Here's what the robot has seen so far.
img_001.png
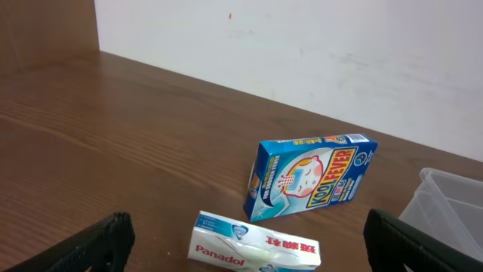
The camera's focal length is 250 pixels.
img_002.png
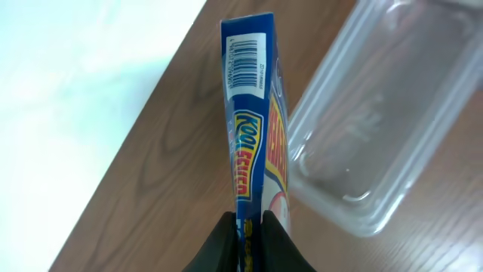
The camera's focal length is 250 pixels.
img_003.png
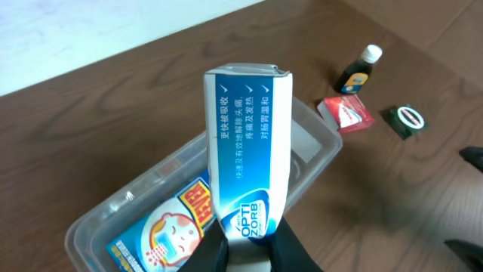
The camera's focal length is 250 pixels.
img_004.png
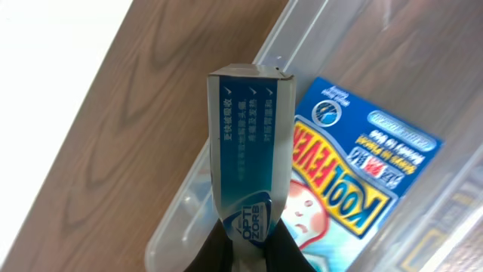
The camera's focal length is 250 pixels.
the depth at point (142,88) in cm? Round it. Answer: 33 cm.
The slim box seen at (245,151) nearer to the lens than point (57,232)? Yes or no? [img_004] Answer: Yes.
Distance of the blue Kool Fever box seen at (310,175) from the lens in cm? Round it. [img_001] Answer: 30 cm.
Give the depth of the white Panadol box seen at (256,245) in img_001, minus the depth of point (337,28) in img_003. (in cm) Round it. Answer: -47 cm.
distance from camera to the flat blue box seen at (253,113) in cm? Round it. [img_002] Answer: 8 cm.
